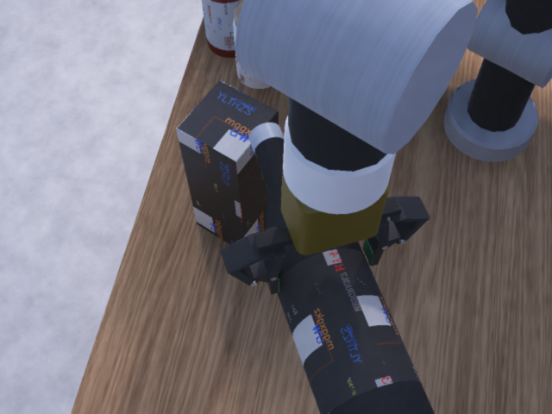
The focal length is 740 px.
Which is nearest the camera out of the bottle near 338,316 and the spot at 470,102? The bottle near 338,316.
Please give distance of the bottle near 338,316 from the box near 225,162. 0.222 meters.
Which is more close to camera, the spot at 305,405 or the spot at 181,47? The spot at 305,405.
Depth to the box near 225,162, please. 0.692 meters.
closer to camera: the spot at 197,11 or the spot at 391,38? The spot at 391,38.
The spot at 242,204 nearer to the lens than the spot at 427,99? No.
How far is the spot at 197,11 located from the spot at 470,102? 1.266 meters.
